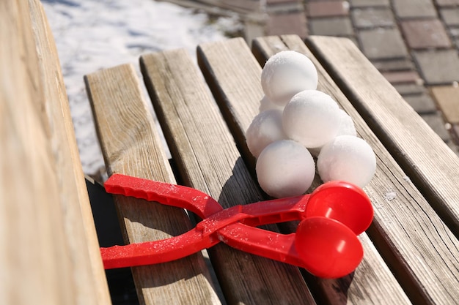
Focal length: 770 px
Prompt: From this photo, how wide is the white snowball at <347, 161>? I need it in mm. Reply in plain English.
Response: Edge to edge, the white snowball at <347, 161> spans 73 millimetres.

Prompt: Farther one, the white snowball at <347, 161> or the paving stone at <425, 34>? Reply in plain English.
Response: Given the white snowball at <347, 161> and the paving stone at <425, 34>, the farther one from the lens is the paving stone.

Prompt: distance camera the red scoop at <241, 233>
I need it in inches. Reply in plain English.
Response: The camera sees the red scoop at <241, 233> at a depth of 36.6 inches.

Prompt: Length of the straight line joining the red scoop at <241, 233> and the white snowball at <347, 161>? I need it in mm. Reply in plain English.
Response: distance from the red scoop at <241, 233> to the white snowball at <347, 161> is roughly 162 millimetres

